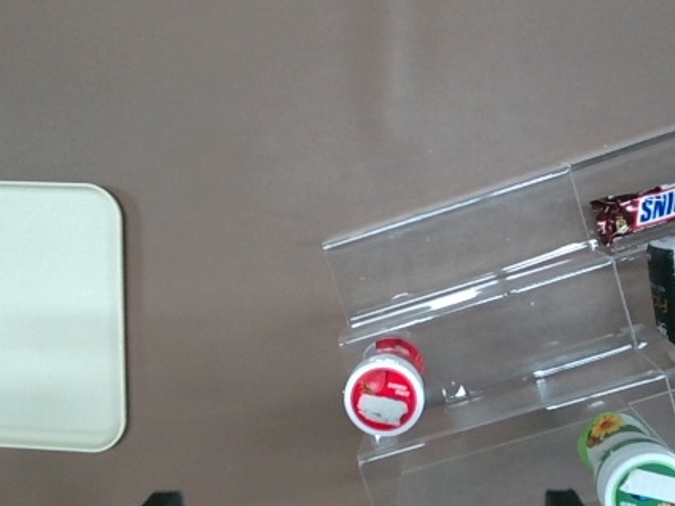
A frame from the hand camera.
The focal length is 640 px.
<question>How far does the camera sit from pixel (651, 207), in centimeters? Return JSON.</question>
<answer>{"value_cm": 46.0}</answer>
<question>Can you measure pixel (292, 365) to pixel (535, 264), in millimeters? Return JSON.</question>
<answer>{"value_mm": 248}</answer>
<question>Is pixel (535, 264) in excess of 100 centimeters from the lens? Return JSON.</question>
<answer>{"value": false}</answer>
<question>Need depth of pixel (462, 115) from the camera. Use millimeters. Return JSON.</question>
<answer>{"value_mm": 566}</answer>
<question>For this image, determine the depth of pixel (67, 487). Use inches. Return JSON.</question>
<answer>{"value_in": 26.0}</answer>
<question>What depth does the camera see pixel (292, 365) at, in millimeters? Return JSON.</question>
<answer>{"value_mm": 609}</answer>
